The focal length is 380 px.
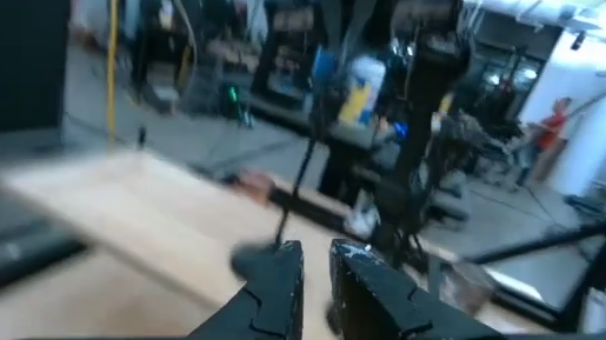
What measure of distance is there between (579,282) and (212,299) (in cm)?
72.8

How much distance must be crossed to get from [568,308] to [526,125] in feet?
13.81

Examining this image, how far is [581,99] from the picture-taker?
425.4 centimetres

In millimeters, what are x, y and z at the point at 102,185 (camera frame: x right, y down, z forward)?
(-206, 16, 378)

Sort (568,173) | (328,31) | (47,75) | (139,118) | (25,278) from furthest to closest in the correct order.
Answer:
(568,173) → (139,118) → (47,75) → (25,278) → (328,31)

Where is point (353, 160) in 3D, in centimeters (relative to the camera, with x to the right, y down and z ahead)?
(14.8, -2.7, 115.0)

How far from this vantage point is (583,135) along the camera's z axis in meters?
4.35

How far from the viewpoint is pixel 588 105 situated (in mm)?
4271

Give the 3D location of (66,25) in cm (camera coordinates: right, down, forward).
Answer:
(-123.6, -75.6, 193.1)

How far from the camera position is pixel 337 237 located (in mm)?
808

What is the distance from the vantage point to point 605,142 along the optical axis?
4.33 metres

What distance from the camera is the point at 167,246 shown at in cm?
31.8

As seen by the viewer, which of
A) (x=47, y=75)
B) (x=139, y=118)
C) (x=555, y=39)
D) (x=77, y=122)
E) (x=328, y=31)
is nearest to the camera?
(x=328, y=31)

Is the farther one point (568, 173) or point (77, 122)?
point (568, 173)

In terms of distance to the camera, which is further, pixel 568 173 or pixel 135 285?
pixel 568 173

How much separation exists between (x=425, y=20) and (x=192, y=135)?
3.62 meters

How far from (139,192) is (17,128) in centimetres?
199.0

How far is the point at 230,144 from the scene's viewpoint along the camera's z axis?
12.720 feet

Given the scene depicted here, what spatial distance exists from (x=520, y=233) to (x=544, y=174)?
1.24m

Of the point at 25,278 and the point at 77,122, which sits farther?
the point at 77,122

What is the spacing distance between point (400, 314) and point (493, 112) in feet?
15.75

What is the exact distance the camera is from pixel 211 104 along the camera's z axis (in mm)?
4420

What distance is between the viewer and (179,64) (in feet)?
13.89
